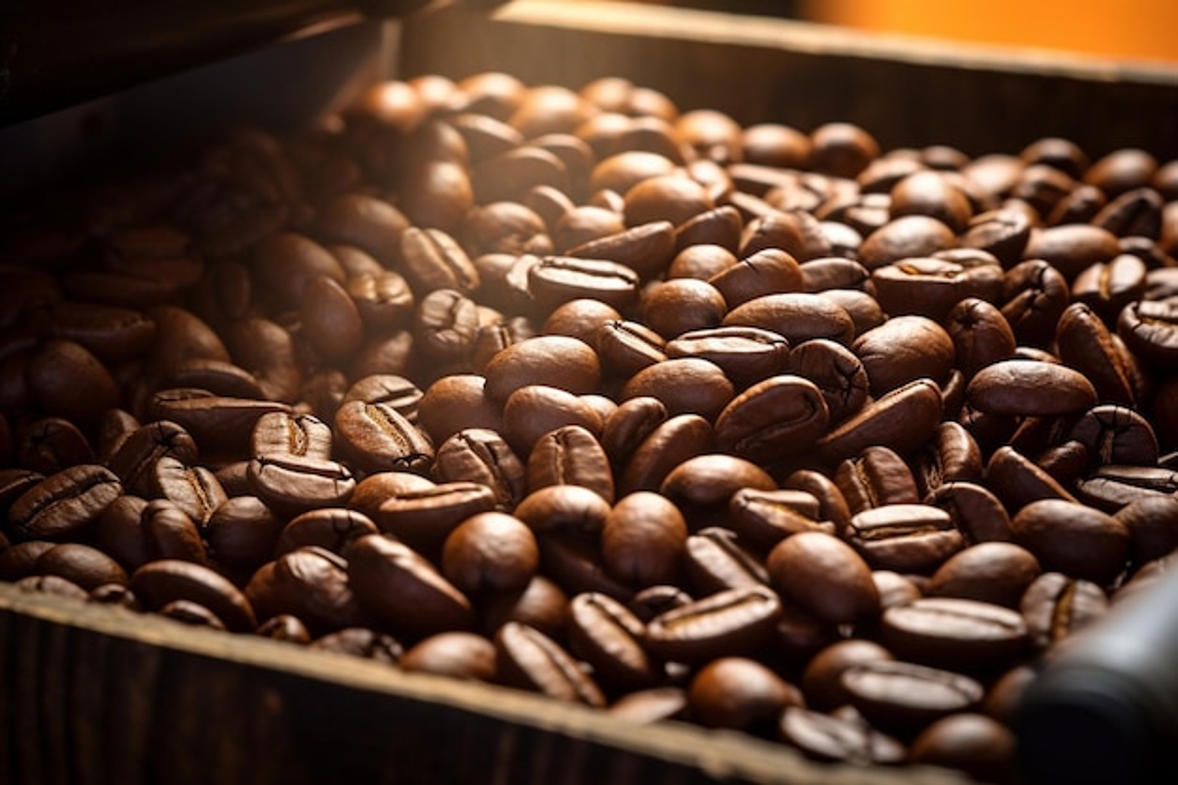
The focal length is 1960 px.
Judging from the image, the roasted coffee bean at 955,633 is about 0.5 inches long.
